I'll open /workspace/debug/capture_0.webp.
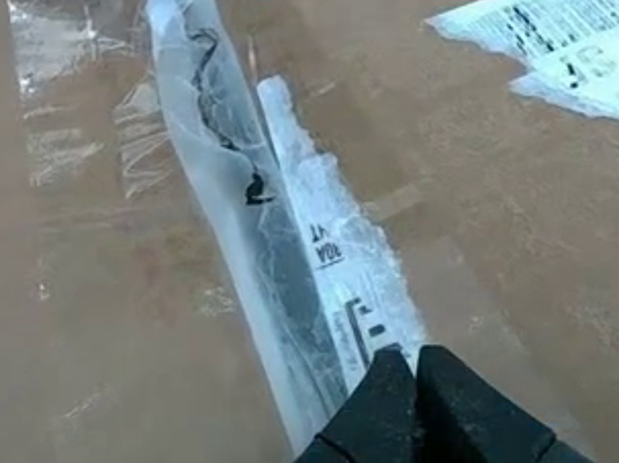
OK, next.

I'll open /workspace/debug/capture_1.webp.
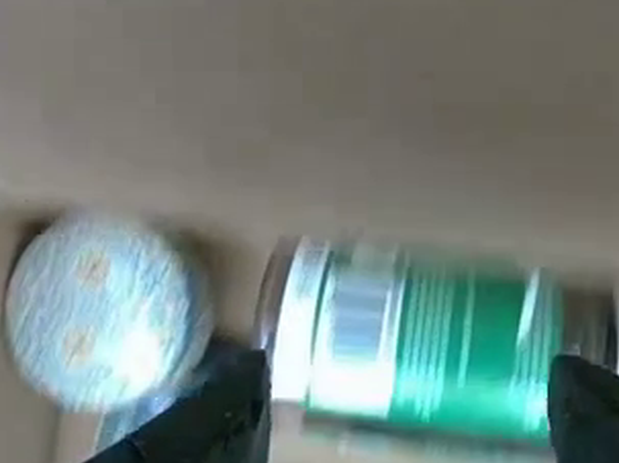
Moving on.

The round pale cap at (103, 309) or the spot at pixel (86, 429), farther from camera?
the spot at pixel (86, 429)
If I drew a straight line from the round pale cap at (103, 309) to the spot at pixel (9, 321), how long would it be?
1.2 inches
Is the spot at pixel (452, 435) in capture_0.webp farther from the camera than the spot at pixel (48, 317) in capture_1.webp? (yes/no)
no
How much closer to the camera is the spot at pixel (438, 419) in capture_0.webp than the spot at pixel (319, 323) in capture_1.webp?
3.7 inches
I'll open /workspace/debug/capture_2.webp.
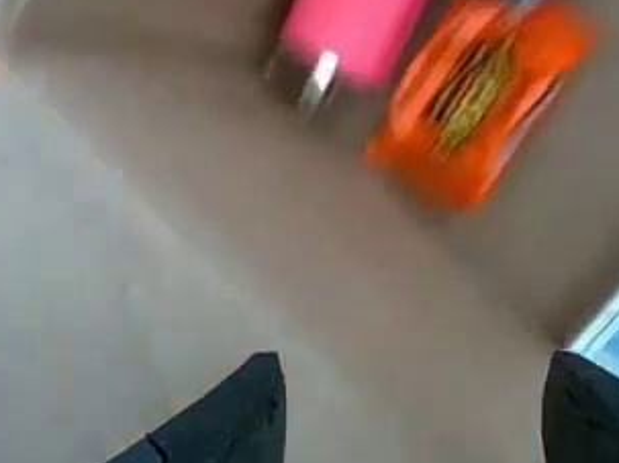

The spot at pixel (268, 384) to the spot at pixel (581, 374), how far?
1.7 inches
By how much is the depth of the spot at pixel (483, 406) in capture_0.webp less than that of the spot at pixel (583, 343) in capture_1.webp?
3.9 inches
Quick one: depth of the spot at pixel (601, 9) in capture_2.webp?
8.2 inches
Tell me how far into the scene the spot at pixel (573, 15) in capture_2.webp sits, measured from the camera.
8.3 inches
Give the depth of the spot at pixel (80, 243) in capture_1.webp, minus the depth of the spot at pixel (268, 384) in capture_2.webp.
4.6 inches
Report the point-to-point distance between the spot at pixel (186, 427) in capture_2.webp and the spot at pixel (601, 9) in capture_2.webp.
7.7 inches
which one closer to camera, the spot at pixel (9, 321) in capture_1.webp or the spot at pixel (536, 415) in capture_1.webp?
the spot at pixel (536, 415) in capture_1.webp
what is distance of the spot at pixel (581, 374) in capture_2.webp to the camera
3.5 inches
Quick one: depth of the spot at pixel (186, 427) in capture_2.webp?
3.0 inches
